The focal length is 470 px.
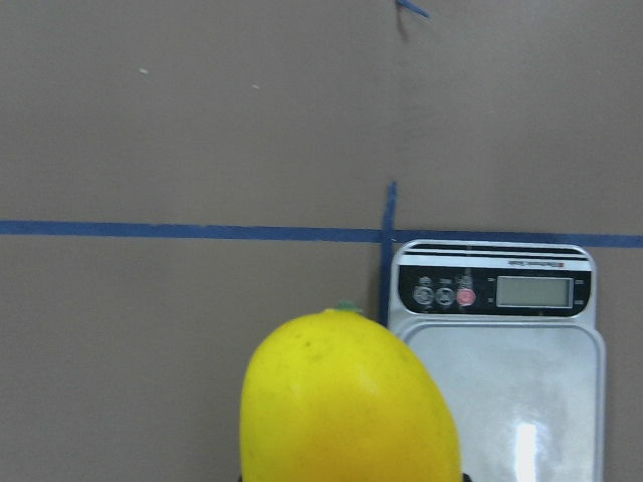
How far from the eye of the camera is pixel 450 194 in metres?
0.347

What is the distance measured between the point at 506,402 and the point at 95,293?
291mm

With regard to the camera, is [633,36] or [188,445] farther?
[633,36]

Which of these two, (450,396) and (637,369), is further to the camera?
(637,369)

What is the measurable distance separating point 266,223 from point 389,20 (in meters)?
0.177

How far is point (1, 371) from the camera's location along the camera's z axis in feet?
1.049

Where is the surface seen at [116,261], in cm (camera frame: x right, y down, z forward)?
(-14.4, 1.3, 32.7)

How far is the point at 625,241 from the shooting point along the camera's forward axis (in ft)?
1.171

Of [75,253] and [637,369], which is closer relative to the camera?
[75,253]

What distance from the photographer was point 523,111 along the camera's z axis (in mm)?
353

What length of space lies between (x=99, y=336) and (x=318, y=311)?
0.154 meters

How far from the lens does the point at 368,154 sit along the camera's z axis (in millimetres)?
343

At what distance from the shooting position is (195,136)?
13.12 inches

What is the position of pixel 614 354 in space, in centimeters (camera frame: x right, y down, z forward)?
(22.2, 8.5, 35.3)

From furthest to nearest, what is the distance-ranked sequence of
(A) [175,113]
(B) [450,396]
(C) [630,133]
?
(C) [630,133]
(A) [175,113]
(B) [450,396]

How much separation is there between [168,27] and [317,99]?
118 mm

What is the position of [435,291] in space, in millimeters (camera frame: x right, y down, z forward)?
(78, 34, 321)

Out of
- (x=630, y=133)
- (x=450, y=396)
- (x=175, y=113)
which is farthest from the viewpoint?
(x=630, y=133)

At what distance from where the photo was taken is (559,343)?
314mm

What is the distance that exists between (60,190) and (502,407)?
33.8 cm

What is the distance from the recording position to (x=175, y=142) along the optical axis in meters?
0.332

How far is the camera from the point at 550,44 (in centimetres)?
35.7

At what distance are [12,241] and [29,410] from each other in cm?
11.7
